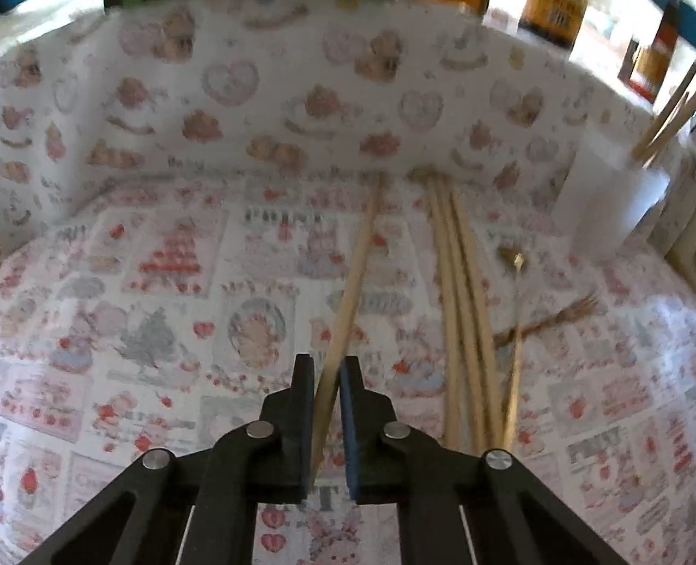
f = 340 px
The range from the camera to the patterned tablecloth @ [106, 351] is 13 centimeters.
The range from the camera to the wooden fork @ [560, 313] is 20 centimeters.
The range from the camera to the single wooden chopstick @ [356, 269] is 19 centimeters.
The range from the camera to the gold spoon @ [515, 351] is 17 centimeters.
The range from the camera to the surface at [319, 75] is 19 centimeters.
